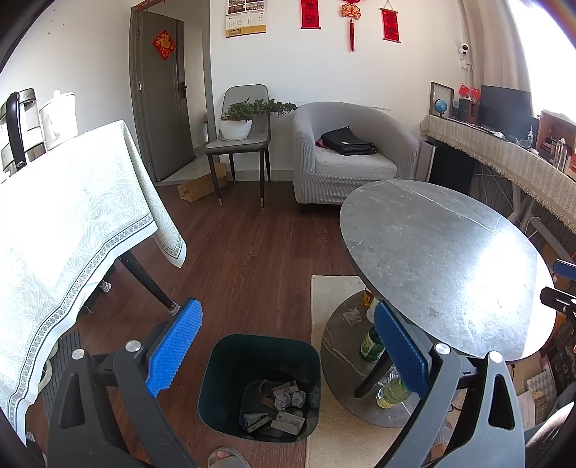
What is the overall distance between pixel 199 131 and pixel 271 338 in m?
2.897

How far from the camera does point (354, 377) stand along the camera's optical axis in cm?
46.0

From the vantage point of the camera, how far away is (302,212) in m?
1.396

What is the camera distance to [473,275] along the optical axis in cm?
22.5

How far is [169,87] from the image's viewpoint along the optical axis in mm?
1830

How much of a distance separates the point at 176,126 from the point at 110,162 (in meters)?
2.337

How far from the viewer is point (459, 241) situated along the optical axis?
28.9 cm

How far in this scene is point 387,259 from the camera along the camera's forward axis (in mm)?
263

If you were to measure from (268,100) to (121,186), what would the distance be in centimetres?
138.2

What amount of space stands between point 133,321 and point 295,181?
3.572 ft

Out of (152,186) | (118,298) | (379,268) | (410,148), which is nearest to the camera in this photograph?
(379,268)

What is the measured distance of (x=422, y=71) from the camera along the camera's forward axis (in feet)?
3.799

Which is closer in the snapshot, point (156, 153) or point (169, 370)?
point (169, 370)

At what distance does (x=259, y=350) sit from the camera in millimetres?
456

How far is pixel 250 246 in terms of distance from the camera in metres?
1.128

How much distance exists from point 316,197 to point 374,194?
0.825 m

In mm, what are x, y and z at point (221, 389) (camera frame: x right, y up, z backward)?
(-151, -355, -399)

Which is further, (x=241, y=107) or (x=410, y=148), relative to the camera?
(x=241, y=107)

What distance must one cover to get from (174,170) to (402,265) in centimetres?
263.7

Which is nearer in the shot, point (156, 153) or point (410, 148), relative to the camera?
point (410, 148)

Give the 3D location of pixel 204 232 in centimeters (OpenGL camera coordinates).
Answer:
(-49.5, 1.1, -125.0)

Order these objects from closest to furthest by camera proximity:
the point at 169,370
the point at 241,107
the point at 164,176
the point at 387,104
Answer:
the point at 169,370
the point at 241,107
the point at 387,104
the point at 164,176

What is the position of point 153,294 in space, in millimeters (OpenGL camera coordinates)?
(-448, -201, -622)
